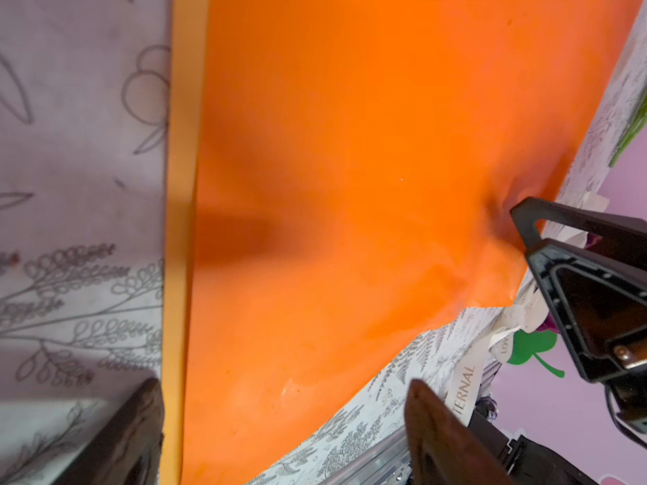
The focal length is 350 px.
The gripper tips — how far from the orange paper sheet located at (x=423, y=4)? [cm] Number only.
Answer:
10.5
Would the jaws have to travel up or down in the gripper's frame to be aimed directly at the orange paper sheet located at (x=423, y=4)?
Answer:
up
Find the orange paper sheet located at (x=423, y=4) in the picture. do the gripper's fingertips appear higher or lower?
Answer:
lower
